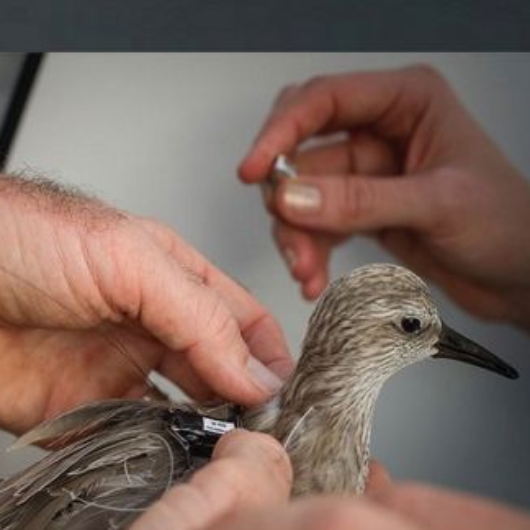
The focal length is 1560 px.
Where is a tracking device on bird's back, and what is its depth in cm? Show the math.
Location: (200, 431)
Endpoints: (169, 427), (238, 426)
Apparent size = √((238 - 169)² + (427 - 426)²) = 69 px
Real size ≈ 2.2 cm
Depth = focal length × real size / apparent size = 1560 × 2.2 / 69 = 49.7 cm
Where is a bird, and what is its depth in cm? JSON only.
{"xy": [136, 465], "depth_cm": 51.3}
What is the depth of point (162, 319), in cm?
53.3
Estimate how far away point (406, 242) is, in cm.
52.0
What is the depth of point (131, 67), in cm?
50.8
